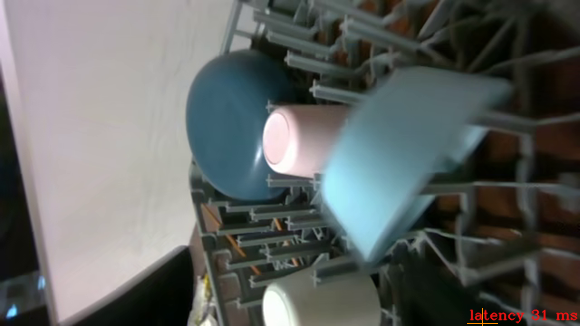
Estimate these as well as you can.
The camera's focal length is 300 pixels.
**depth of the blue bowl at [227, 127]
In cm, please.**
approximately 34.6 cm

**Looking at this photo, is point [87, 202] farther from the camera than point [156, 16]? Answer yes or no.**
yes

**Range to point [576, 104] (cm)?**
approximately 16.4 cm

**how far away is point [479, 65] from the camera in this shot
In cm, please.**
approximately 20.0 cm

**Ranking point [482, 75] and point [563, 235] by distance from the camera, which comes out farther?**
point [482, 75]

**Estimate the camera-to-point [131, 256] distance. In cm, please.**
approximately 86.0 cm

